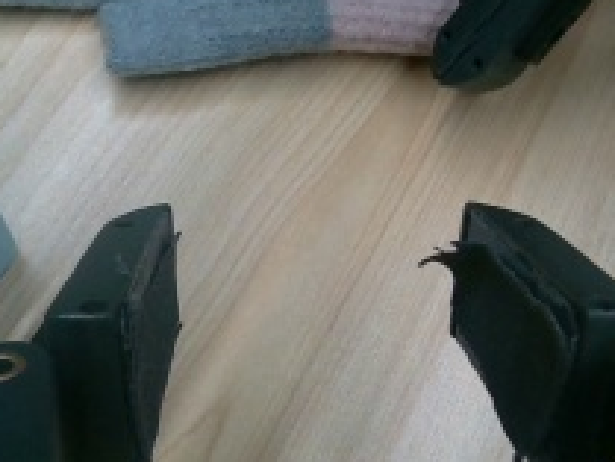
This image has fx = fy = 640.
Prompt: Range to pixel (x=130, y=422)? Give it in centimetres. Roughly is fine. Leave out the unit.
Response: 8

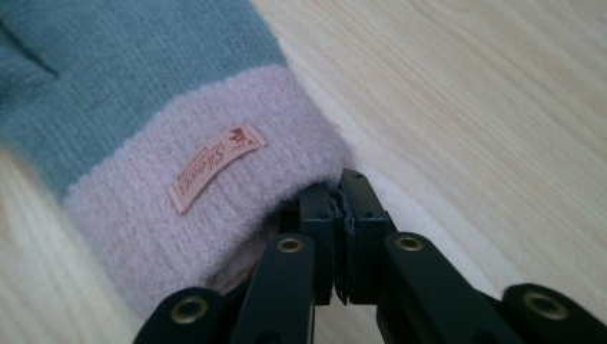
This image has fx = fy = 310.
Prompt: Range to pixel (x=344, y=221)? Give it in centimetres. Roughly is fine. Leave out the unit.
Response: 8

